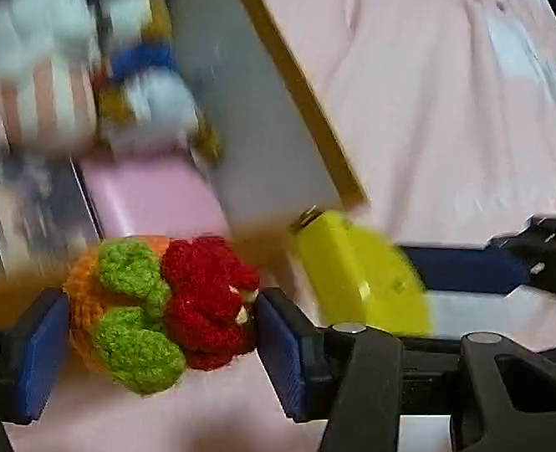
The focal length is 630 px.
**Could you estimate how far the spot at pixel column 56, row 10 is from the camera? Use centimetres. Digits only.**
30.2

**The crocheted toy at column 160, row 314 closer than 20 centimeters to the lens?**
yes

**Which sits further from the lens, the spot at pixel column 206, row 359 or the spot at pixel column 425, row 88?**
spot at pixel column 425, row 88

**For this image, determine the depth of the pink bedspread at column 457, row 31. Use centimetres. Digits only.**
49.8

**How much farther away does the spot at pixel column 551, row 34 sit than the spot at pixel column 518, row 84? Use centimetres. Digits only.**
39.0

